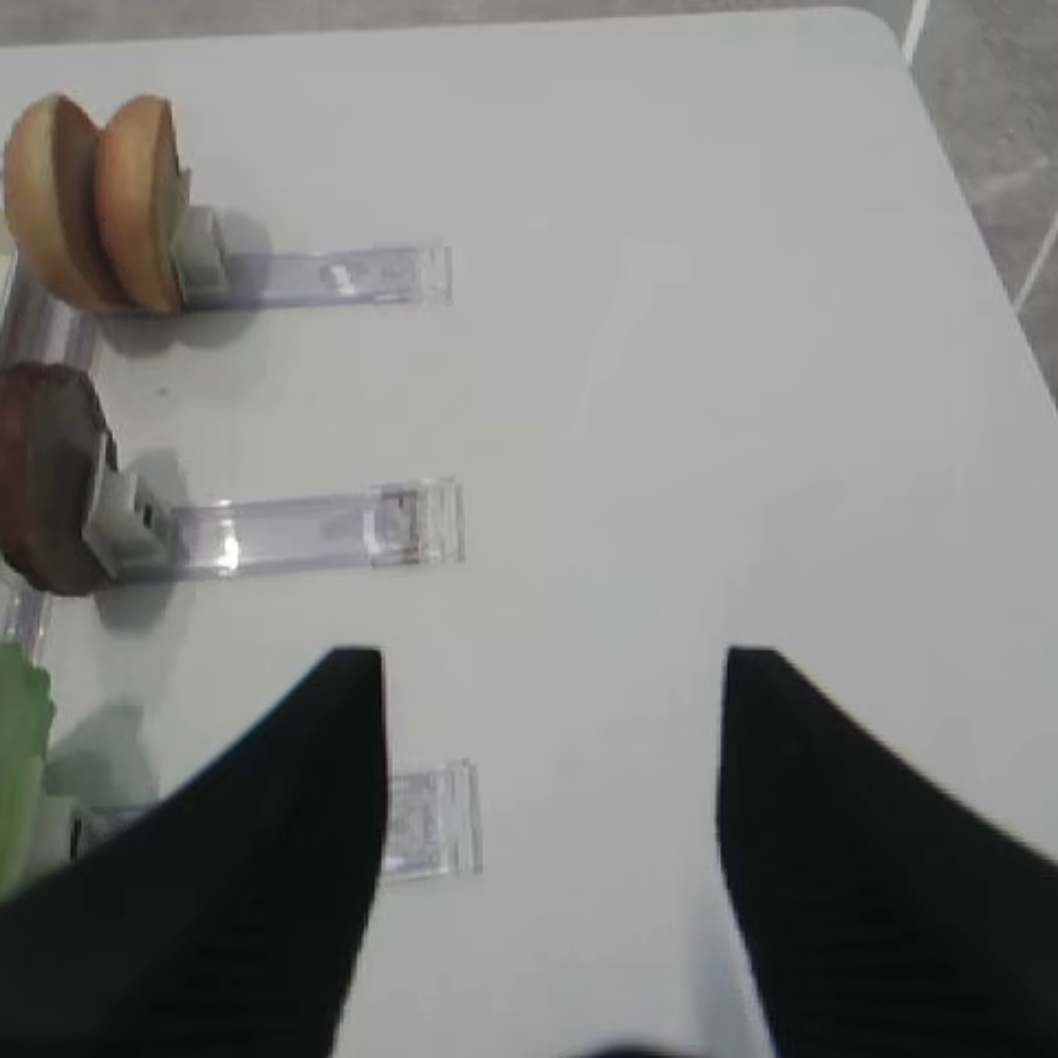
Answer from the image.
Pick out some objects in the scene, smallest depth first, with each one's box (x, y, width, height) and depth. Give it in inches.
1. clear plastic rail: [88, 760, 395, 122], 15.1 in
2. clear plastic rail: [148, 478, 317, 102], 17.7 in
3. clear plastic rail: [172, 207, 280, 104], 20.0 in

